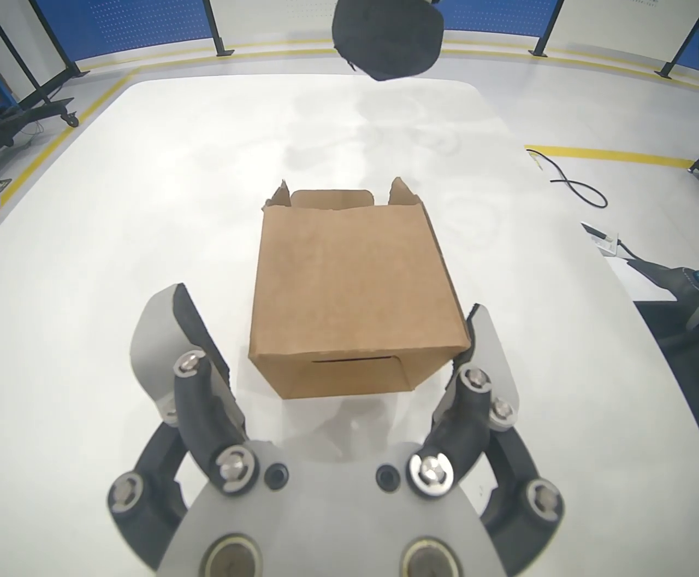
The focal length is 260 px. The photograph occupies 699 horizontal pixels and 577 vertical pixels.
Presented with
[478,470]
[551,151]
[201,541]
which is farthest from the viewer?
[551,151]

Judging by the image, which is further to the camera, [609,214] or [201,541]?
[609,214]

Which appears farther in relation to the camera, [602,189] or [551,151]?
[551,151]

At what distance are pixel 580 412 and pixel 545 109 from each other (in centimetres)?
229.2

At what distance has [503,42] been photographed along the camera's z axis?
221.8 centimetres

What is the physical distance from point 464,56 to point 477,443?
124.05 inches

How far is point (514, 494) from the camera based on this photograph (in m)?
0.06

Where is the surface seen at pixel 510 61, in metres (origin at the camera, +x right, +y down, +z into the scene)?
(1.530, -2.004, 2.080)

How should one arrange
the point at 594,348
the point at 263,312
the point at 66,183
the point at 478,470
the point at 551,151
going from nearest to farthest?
1. the point at 263,312
2. the point at 478,470
3. the point at 594,348
4. the point at 66,183
5. the point at 551,151

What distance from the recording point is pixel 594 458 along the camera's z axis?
0.14 metres

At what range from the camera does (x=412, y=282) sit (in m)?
0.10

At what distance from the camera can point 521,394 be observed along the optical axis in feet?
0.53

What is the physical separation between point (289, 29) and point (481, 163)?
2.91 m

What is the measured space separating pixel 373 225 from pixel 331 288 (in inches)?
1.36

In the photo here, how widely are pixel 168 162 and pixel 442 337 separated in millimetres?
348

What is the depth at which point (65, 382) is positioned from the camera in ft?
0.52

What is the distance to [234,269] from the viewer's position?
8.31 inches

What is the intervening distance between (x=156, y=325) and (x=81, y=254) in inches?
8.59

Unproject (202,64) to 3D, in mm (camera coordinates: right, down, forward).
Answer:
(-1174, -2044, 2193)

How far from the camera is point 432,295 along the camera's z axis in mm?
96

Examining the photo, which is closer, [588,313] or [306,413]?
[306,413]

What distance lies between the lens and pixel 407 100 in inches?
14.96

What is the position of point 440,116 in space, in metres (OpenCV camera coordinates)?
(0.150, -0.248, 0.356)
